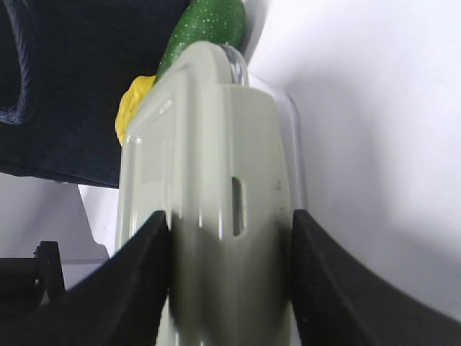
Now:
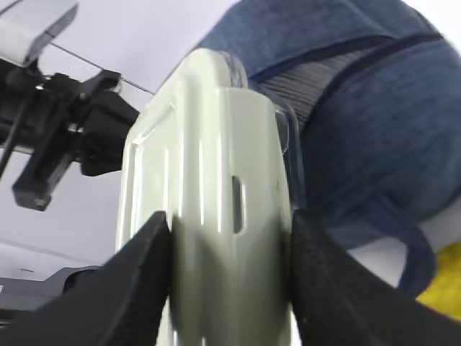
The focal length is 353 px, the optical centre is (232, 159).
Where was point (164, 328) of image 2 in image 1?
moved
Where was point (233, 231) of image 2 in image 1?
moved
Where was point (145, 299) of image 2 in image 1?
on the gripper
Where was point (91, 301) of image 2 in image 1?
on the gripper
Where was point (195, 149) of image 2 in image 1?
moved
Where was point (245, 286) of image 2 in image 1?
moved
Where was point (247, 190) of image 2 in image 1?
moved
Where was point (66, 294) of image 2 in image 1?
on the gripper
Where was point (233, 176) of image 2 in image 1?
moved
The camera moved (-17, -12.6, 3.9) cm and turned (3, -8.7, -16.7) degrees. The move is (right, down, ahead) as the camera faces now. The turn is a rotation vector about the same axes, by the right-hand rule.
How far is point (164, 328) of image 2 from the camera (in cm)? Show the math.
Match in image 1: it moved, so can't triangulate
Depth by eye: about 10.2 cm
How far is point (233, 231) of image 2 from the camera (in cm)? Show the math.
Match in image 1: it moved, so can't triangulate
Depth by eye: about 9.3 cm
